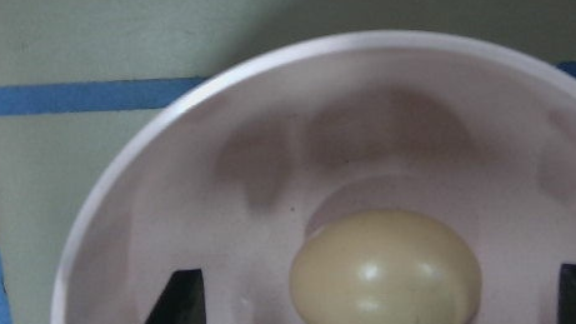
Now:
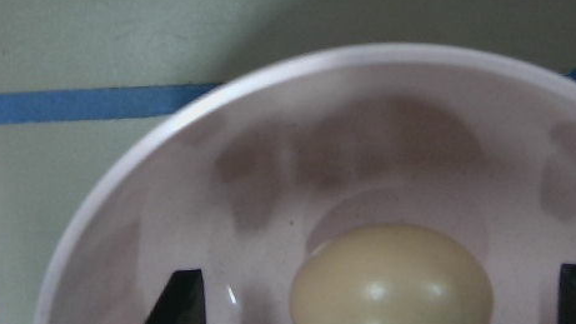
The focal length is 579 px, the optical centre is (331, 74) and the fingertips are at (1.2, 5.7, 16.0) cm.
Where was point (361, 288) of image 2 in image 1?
[356, 267]
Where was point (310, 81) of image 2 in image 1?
[311, 71]
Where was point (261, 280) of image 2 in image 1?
[264, 263]
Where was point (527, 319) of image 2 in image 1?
[517, 302]
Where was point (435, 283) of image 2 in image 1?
[426, 262]
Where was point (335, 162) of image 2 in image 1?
[335, 150]
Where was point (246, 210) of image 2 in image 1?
[250, 197]
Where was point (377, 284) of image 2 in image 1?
[371, 263]
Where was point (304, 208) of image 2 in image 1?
[304, 194]
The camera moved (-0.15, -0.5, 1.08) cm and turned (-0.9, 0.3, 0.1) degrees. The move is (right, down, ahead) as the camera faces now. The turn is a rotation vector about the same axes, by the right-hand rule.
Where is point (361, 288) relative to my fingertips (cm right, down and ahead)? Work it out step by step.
In image 1: (356, 267)
Lens distortion: small
Corrected for the turn = (356, 267) rotated by (0.9, -0.3, -0.1) degrees = (353, 257)
Shift in y = 257 - 288 = -31 px
Pixels from centre = 257 - 74 = 183 px
Depth = (focal length * move down - pixels from centre * move ahead) / shift = (579 * (-0.5) - 183 * 1.08) / (-31) = (-289.5 - 197.64) / (-31) = -487.14 / (-31) = 15.7 cm
Right of the camera = (x - centre x) * depth / focal length = (361 - 331) * 15.7 / 579 = 0.8 cm
Down from the camera = (y - centre y) * depth / focal length = (288 - 74) * 15.7 / 579 = 5.8 cm
From the fingertips = (right, down, depth) - fingertips = (0.8, 5.8, 15.7) - (1.2, 5.7, 16.0) = (-0.4, 0.1, -0.3) cm
Is that point where the fingertips would close? yes
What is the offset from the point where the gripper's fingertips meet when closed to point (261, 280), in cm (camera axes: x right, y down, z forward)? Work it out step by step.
In image 1: (264, 263)
Lens distortion: small
Corrected for the turn = (264, 263) rotated by (0.9, -0.3, -0.1) degrees = (262, 253)
Shift in y = 253 - 280 = -27 px
Pixels from centre = 253 - 74 = 179 px
Depth = (focal length * move down - pixels from centre * move ahead) / shift = (579 * (-0.5) - 179 * 1.08) / (-27) = (-289.5 - 193.32) / (-27) = -482.82 / (-27) = 17.9 cm
Right of the camera = (x - centre x) * depth / focal length = (261 - 331) * 17.9 / 579 = -2.2 cm
Down from the camera = (y - centre y) * depth / focal length = (280 - 74) * 17.9 / 579 = 6.4 cm
From the fingertips = (right, down, depth) - fingertips = (-2.2, 6.4, 17.9) - (1.2, 5.7, 16.0) = (-3.4, 0.7, 1.9) cm
Is that point where the fingertips would close? no
